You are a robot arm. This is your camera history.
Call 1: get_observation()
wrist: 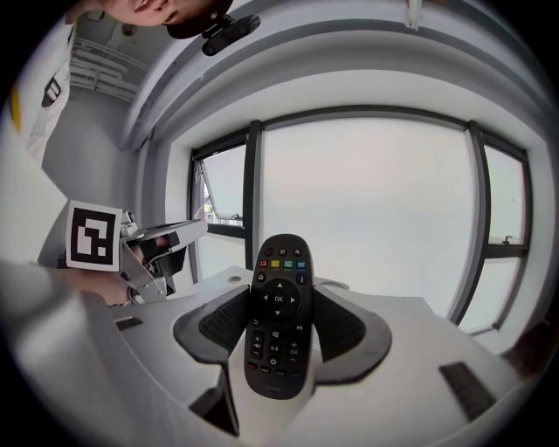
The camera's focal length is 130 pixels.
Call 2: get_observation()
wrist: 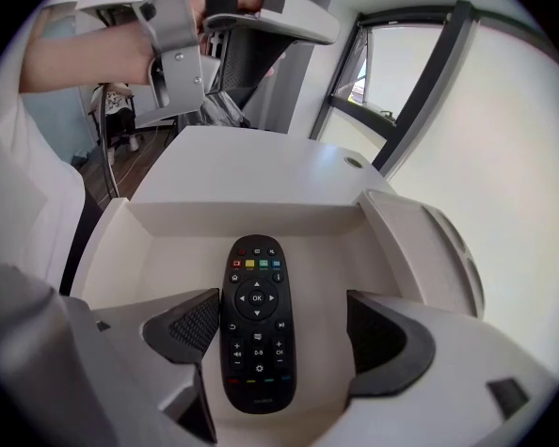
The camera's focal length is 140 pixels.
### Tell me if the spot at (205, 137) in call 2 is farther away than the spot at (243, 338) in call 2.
Yes

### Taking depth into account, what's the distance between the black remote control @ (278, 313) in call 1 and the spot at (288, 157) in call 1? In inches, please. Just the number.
37.5

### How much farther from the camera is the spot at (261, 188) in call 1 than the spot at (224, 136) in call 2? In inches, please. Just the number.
25.9

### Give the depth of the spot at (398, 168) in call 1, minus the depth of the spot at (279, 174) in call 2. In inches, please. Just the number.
14.0

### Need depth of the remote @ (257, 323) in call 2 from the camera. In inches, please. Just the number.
3.7

